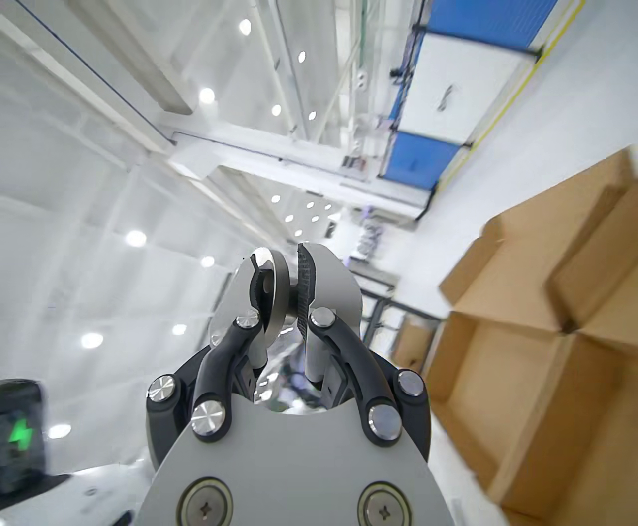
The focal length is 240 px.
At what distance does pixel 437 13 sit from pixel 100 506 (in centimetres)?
335.0

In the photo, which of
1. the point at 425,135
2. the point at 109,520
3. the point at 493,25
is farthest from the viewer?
the point at 425,135

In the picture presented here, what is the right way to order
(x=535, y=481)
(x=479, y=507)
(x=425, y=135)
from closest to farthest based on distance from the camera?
(x=535, y=481) < (x=479, y=507) < (x=425, y=135)

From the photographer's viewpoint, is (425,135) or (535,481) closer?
(535,481)

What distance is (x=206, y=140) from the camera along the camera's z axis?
133.73 inches

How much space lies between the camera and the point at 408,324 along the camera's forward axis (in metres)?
1.461

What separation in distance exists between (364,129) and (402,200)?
2.894 meters

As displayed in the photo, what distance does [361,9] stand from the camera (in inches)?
169.23

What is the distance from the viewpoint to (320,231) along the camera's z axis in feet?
21.826

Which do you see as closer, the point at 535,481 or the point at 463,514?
the point at 535,481

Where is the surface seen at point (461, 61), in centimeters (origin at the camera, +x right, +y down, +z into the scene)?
(157.7, -198.9, 212.6)

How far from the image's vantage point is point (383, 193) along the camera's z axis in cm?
430.3

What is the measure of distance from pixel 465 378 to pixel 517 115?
2.725 meters

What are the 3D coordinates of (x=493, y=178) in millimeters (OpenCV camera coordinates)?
(1805, -797, 2110)

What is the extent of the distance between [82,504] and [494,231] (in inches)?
39.74

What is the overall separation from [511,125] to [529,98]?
26.5cm

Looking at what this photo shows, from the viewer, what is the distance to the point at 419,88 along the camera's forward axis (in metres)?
2.628

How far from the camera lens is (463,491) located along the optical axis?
1.200ft

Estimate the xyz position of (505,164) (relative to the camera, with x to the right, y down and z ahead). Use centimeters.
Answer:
(180.7, -87.8, 196.8)

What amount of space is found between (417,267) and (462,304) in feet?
11.772

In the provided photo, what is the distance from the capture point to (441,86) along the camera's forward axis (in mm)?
2481

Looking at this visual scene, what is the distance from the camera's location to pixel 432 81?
8.096ft

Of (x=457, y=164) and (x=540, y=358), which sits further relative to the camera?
(x=457, y=164)
